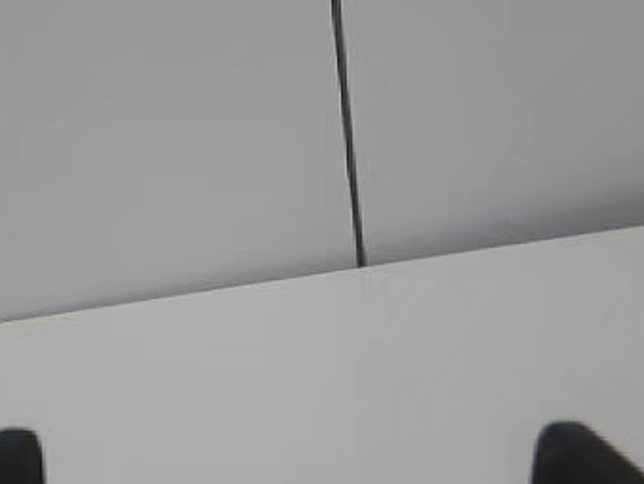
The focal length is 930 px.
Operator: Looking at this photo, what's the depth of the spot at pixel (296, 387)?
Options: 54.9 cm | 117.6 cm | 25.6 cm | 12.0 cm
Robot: 54.9 cm
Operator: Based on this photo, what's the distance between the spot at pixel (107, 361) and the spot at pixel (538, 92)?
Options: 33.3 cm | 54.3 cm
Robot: 33.3 cm
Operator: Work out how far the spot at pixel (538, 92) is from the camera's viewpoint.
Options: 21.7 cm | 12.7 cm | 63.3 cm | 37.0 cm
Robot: 63.3 cm
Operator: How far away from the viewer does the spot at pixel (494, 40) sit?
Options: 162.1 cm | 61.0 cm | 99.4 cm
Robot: 61.0 cm
